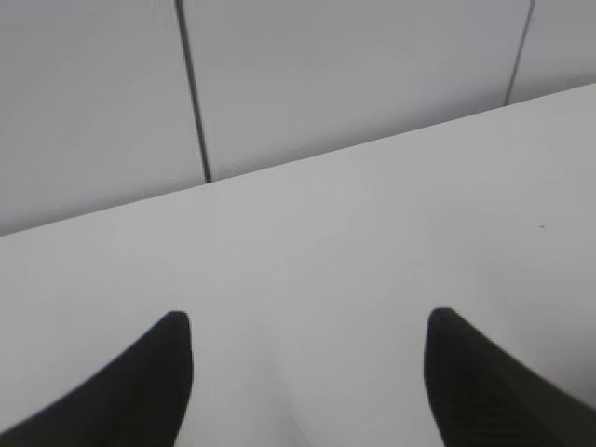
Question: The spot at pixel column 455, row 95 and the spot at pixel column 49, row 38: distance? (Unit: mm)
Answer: Approximately 446 millimeters.

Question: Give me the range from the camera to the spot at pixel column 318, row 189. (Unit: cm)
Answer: Approximately 44.2 centimeters.

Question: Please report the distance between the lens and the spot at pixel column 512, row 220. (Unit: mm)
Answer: Approximately 416 millimeters.

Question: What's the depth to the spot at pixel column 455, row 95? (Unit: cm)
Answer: Approximately 57.5 centimeters.

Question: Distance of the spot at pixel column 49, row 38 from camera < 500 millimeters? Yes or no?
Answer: Yes.

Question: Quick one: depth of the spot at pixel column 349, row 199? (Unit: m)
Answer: Approximately 0.431 meters.

